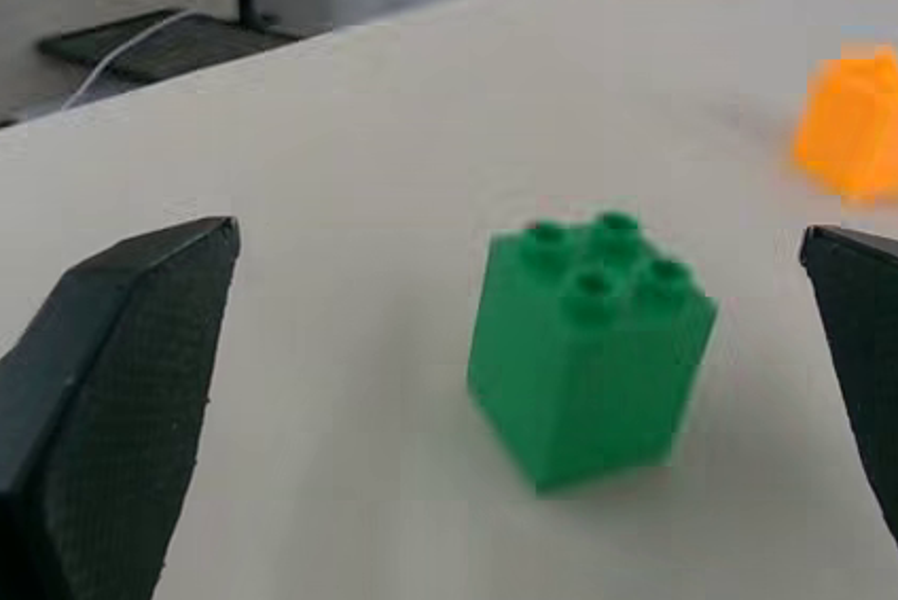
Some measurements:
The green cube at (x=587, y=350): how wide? 4.1 cm wide.
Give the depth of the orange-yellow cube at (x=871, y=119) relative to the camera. 25.4 cm.
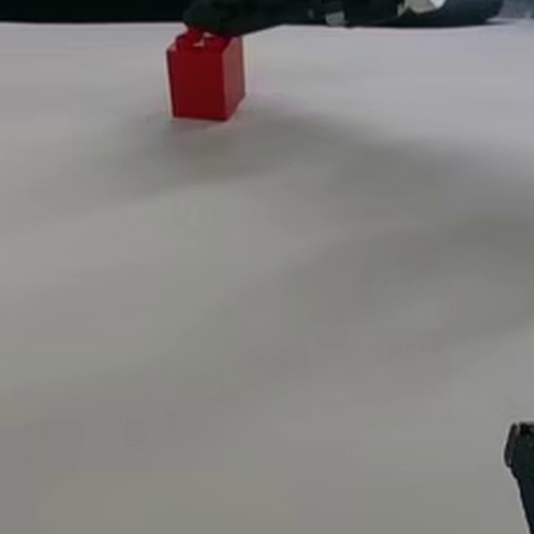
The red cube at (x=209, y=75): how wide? 4.3 cm wide.
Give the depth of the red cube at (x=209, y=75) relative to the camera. 49.3 cm.
